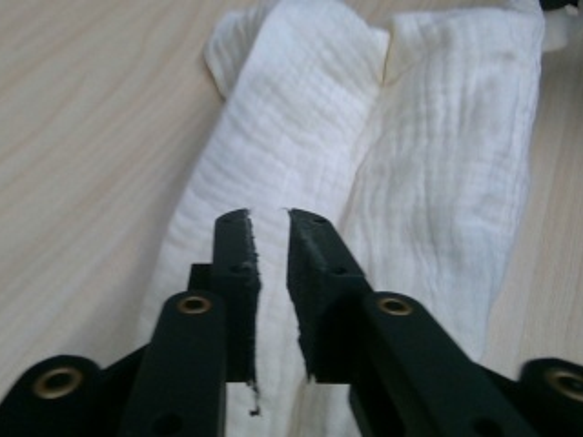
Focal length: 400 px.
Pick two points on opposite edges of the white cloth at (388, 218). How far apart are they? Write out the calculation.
True size ≈ 13.3 cm
Edges: (194, 172), (510, 248)
Apparent size = sqrt((510 - 194)^2 + (248 - 172)^2) = 325 px
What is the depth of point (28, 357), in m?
0.16
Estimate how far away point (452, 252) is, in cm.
15.2
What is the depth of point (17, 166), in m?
0.20
